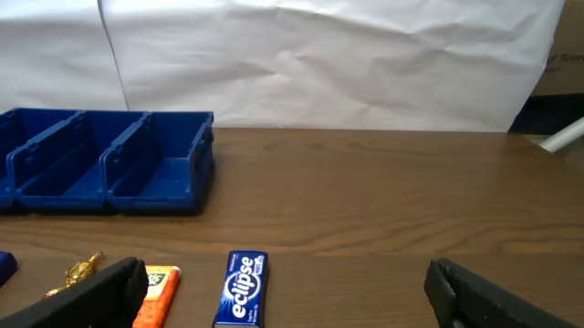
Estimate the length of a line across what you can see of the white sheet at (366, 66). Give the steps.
Real span: about 81.3 cm
Edge pixels: (119, 66), (545, 66)
Span in the image = 545 - 119 = 426 px
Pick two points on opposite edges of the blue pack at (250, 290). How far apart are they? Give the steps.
Real span: about 3.7 cm
Edge pixels: (223, 287), (265, 292)
Span in the image = sqrt((265 - 223)^2 + (292 - 287)^2) = 42 px
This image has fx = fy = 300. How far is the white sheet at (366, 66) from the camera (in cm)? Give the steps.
Depth = focal length * real span / span in the image = 300 * 81.3 / 426 = 57.3 cm
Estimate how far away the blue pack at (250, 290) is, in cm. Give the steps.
Depth = focal length * real span / span in the image = 300 * 3.7 / 42 = 26.4 cm
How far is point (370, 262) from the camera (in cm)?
31.9
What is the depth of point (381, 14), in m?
0.520
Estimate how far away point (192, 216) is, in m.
0.375
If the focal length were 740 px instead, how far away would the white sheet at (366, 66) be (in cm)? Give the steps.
Depth = focal length * real span / span in the image = 740 * 81.3 / 426 = 141.2 cm
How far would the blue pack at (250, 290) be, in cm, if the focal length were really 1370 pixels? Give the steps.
Depth = focal length * real span / span in the image = 1370 * 3.7 / 42 = 120.7 cm
